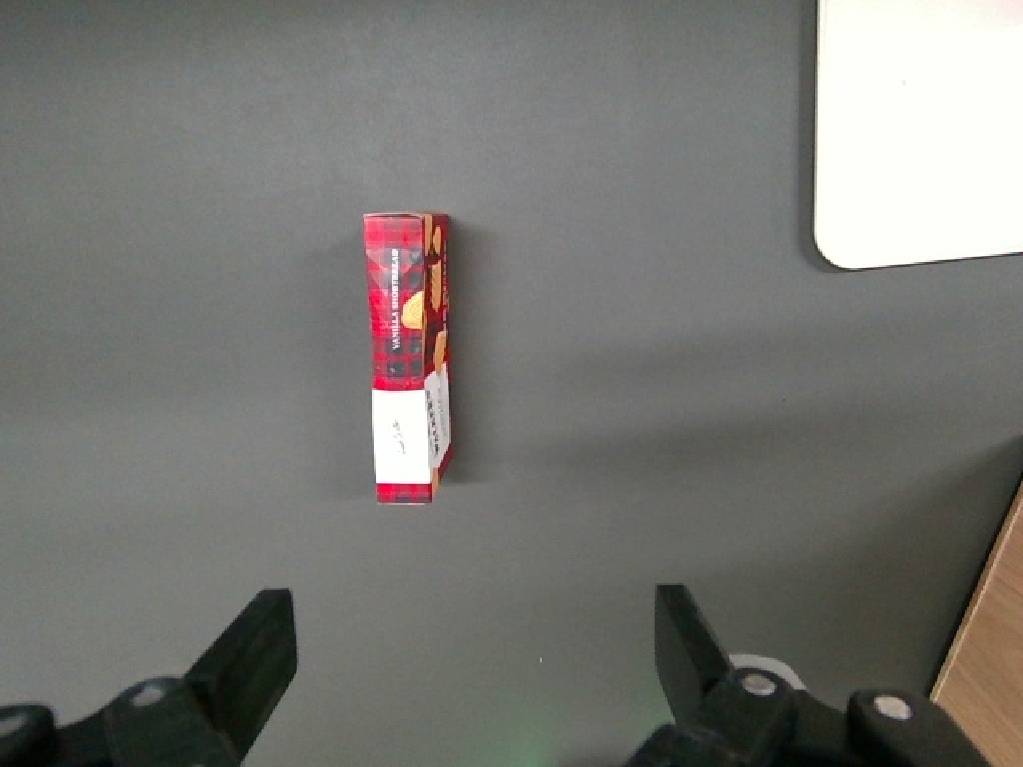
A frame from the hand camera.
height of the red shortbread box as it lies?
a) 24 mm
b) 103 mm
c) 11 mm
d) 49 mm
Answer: b
